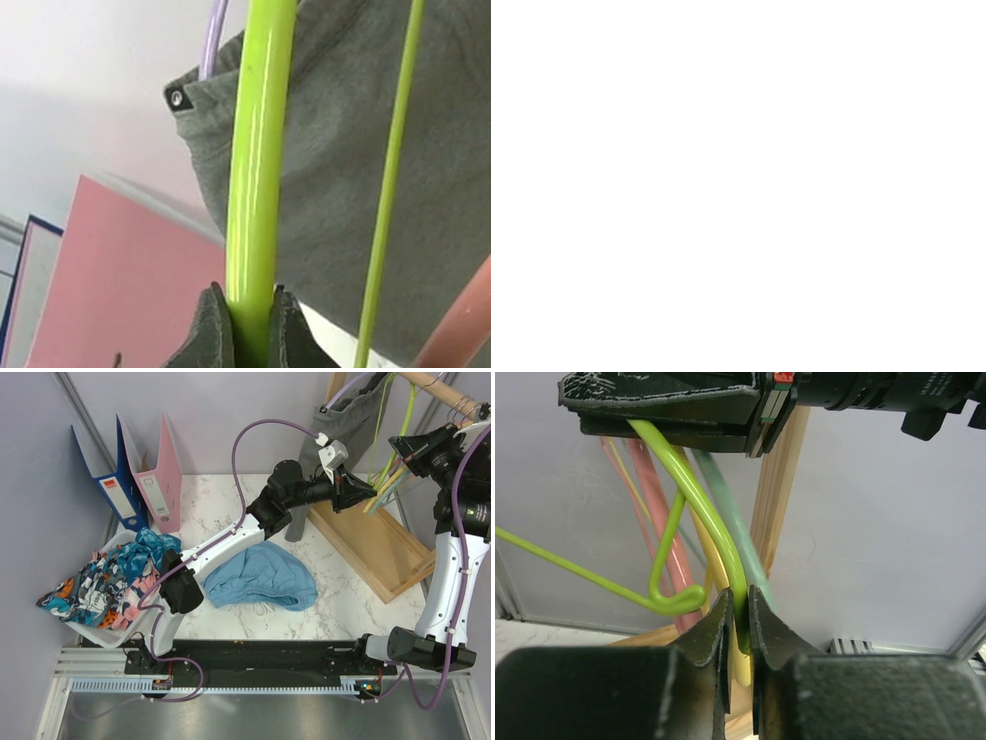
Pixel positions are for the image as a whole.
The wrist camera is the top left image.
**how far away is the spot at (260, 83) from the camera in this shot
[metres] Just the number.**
0.126

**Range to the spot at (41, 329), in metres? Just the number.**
0.717

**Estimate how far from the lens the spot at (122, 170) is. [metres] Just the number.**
0.871

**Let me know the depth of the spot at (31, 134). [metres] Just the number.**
0.828

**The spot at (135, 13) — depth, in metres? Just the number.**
0.625

